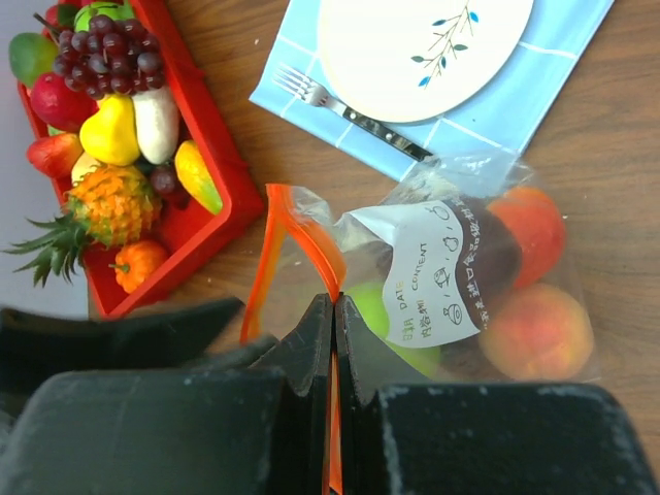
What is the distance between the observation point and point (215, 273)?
543mm

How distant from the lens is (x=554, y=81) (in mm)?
325

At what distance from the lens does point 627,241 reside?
0.314 metres

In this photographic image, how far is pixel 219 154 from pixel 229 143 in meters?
0.051

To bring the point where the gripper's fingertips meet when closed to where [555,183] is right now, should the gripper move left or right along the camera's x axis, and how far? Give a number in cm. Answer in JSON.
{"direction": "right", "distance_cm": 18.3}

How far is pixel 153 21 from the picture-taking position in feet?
1.563

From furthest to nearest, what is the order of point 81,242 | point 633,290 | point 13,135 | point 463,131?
1. point 13,135
2. point 81,242
3. point 463,131
4. point 633,290

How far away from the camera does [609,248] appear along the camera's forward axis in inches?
12.59

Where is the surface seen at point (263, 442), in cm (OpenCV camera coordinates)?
(-0.6, 1.5, 3.1)

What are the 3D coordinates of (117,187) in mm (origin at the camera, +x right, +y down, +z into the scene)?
(-275, -83, 501)

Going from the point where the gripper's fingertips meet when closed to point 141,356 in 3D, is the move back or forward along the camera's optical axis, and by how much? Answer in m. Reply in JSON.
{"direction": "forward", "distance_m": 0.069}

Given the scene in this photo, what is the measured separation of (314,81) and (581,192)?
11.33 inches

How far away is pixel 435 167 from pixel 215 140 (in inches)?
9.89

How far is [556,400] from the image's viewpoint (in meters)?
0.032

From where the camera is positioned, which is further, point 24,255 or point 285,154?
point 24,255

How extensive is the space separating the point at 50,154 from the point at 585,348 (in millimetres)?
664

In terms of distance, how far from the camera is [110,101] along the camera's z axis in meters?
0.479

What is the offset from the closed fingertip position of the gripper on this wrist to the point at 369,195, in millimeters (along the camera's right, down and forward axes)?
(34, -79, 274)

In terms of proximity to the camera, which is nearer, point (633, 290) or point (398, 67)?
point (633, 290)

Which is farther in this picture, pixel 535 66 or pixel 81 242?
pixel 81 242

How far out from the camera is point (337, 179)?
0.441m

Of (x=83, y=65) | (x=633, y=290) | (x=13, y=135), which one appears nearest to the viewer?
(x=633, y=290)

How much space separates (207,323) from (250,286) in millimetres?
278

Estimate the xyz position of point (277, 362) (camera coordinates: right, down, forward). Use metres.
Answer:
(-0.013, 0.023, 0.085)

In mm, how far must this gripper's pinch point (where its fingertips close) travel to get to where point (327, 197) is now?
310

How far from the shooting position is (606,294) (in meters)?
0.322

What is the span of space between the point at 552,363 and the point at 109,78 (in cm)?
52.1
